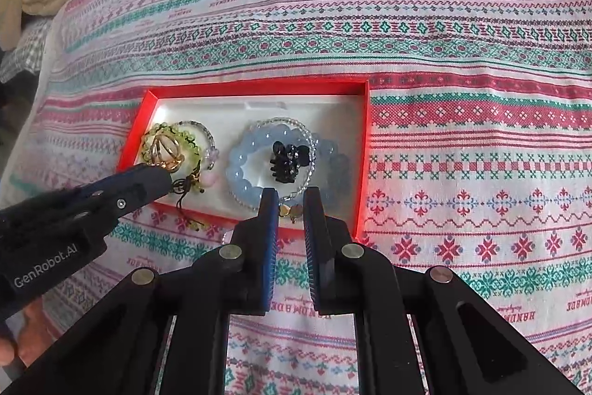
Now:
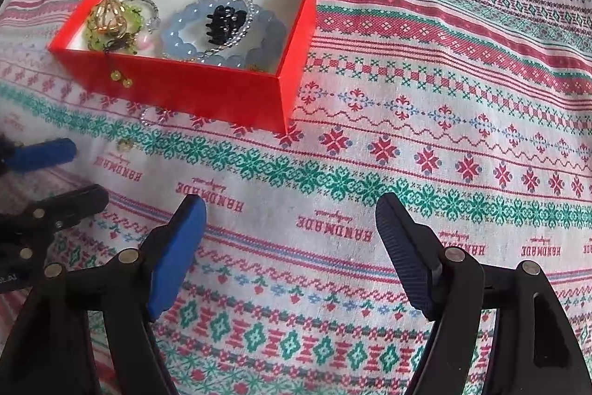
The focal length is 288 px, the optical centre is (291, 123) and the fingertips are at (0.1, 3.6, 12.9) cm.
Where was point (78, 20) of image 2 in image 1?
[132, 152]
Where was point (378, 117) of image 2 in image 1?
[442, 217]
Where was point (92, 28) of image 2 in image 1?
[149, 160]
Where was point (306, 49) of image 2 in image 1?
[367, 153]
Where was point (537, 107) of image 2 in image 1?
[586, 158]
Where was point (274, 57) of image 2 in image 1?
[343, 197]
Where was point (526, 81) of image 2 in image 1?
[576, 132]
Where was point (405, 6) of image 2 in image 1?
[456, 83]
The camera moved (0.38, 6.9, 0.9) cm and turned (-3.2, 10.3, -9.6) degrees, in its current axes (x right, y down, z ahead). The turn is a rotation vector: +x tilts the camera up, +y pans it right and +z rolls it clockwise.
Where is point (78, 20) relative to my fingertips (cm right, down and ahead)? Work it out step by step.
Match in image 1: (132, 152)
Lens distortion: too large to triangulate
Depth by eye ≈ 17.0 cm
Right of the camera ≈ -16.8 cm
Down from the camera ≈ -8.1 cm
Offset = (right, down, depth) − fingertips = (-16.8, -8.1, 17.0) − (0.1, 3.6, 12.9) = (-16.9, -11.7, 4.1) cm
Would closing now pinch that exact spot? no
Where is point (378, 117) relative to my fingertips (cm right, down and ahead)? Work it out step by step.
Match in image 1: (442, 217)
Lens distortion: too large to triangulate
Depth by eye ≈ 17.1 cm
Right of the camera ≈ 5.4 cm
Down from the camera ≈ -0.4 cm
Offset = (right, down, depth) − fingertips = (5.4, -0.4, 17.1) − (0.1, 3.6, 12.9) = (5.3, -4.0, 4.2) cm
Would closing now pinch that exact spot? no
